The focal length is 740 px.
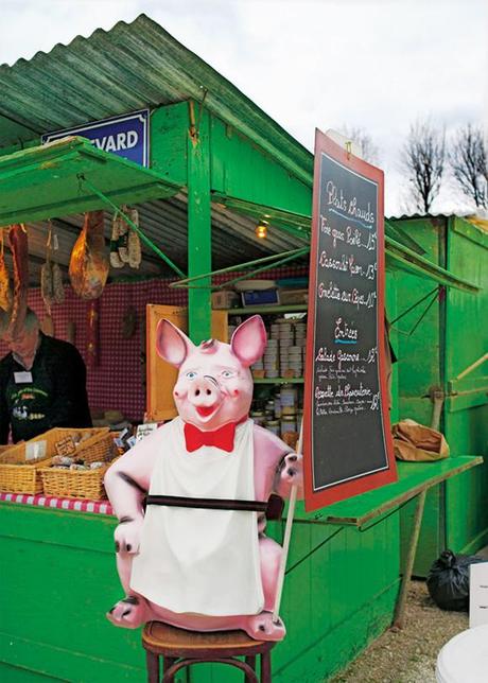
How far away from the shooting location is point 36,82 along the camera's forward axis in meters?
3.59

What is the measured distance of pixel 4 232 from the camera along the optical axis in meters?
4.61

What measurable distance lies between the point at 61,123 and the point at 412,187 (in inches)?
813

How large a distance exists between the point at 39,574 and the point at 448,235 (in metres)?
4.56

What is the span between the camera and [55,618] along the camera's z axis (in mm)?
3732

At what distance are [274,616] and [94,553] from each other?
1.30 meters

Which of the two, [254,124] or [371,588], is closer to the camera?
[254,124]

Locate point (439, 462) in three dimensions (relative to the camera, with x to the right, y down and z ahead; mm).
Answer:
(1282, 796, 4852)

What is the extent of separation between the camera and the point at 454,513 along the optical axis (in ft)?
21.9

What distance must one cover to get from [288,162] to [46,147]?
1.92 metres

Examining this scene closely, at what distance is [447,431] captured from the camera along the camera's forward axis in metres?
6.55

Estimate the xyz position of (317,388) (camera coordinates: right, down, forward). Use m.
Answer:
(0.28, 0.18, 2.81)

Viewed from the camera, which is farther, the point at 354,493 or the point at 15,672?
the point at 15,672

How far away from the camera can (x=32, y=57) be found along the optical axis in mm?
3402

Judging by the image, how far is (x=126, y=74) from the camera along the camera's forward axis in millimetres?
3467

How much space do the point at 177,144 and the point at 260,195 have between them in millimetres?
669

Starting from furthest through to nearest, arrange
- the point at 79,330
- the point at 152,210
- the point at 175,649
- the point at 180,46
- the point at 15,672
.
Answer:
the point at 79,330, the point at 152,210, the point at 15,672, the point at 180,46, the point at 175,649

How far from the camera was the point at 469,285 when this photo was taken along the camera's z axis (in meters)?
5.16

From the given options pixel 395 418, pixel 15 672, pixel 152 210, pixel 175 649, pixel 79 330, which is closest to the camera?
pixel 175 649

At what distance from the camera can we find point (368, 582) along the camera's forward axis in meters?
4.96

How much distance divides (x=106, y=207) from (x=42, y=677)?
2.41 m

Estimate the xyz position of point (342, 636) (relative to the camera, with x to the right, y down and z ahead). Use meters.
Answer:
(0.60, 1.81, 4.54)
